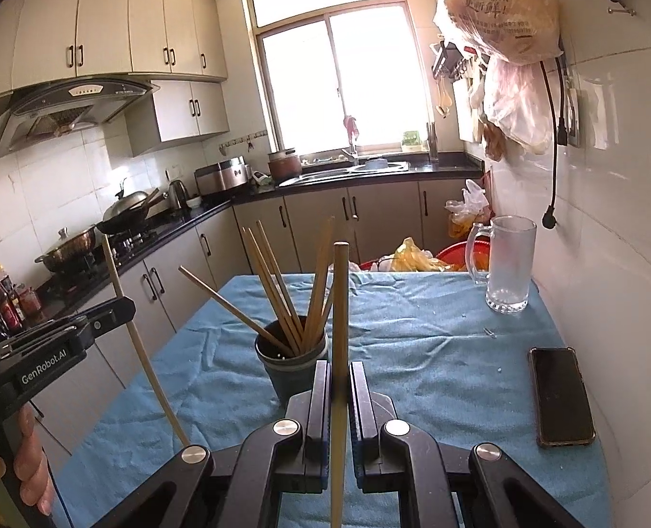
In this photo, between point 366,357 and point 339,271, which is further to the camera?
point 366,357

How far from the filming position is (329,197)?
1555mm

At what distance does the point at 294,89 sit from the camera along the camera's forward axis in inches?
76.17

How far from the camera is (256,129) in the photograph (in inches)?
80.14

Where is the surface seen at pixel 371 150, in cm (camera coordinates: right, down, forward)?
(31.4, -80.7, 196.3)

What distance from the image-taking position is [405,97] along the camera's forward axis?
1.743m

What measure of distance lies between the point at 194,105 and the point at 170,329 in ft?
4.883

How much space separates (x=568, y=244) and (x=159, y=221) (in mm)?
1934

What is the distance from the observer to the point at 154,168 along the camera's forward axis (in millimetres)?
1731

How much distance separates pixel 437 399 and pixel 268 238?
5.160 feet

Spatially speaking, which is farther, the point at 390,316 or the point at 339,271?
the point at 390,316

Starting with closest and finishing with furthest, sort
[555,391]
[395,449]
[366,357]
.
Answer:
[395,449] < [555,391] < [366,357]

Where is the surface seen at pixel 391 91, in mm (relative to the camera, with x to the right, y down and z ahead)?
(440, -1203, 1751)

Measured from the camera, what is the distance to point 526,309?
42.1 cm

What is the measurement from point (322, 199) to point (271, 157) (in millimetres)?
614

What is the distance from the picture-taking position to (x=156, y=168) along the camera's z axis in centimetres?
174.3

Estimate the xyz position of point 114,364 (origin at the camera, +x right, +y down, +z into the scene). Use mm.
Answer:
(-838, 369, 891)

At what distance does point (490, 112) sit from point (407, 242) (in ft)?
1.579

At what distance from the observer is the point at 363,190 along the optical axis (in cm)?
148.9

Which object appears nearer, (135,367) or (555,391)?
(555,391)

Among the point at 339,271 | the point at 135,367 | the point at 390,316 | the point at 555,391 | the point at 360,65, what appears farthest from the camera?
the point at 360,65

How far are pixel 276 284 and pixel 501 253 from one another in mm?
347

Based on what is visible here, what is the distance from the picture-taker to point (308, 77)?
186.5cm
